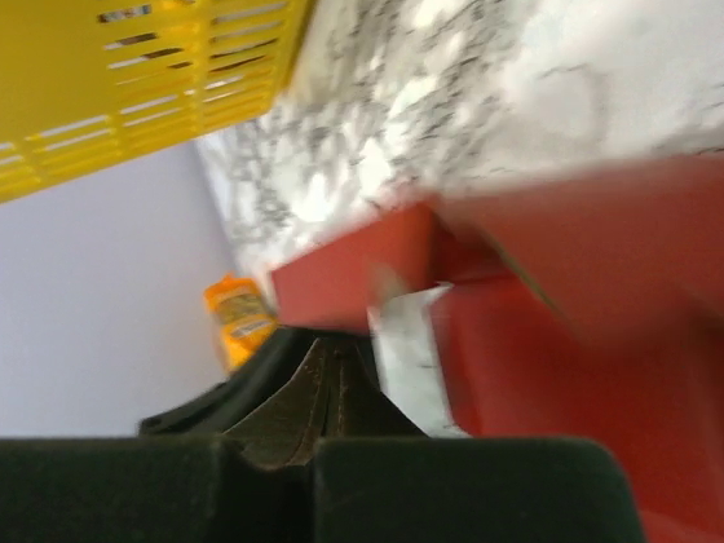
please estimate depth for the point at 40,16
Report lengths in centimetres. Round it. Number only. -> 20
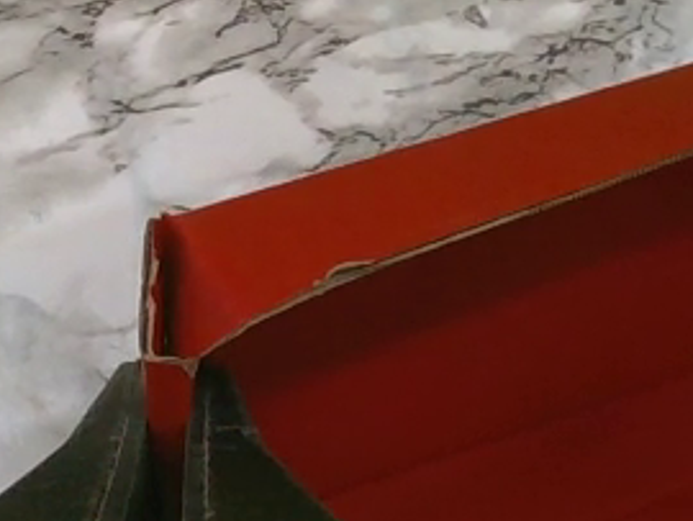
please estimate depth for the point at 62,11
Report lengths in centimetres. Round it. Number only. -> 23
